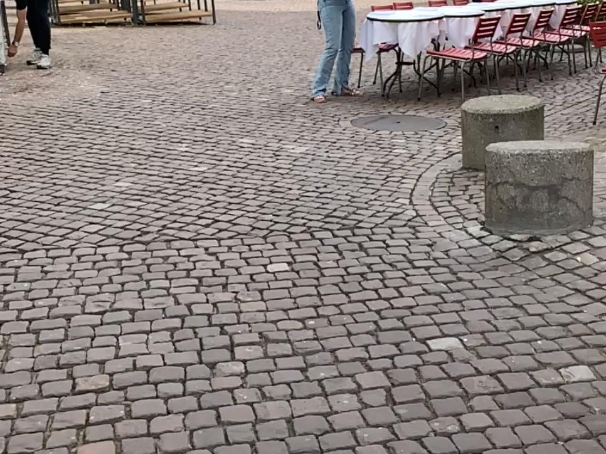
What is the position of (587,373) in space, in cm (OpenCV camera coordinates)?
(88, 45, 311)

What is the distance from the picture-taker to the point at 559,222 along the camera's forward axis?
447 cm

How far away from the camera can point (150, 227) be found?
4.80 meters

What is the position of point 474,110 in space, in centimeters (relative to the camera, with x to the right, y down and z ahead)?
(83, -57, 483)

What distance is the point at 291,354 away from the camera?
11.0 feet

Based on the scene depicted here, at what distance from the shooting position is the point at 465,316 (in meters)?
3.60

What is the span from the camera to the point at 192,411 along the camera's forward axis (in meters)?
3.00

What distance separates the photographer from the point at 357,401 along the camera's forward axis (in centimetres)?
301

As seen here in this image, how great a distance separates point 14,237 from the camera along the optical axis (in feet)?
15.6

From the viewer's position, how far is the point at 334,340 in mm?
3460

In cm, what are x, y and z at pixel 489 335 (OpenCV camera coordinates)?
(63, 37, 343)

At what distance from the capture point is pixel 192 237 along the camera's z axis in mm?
4637
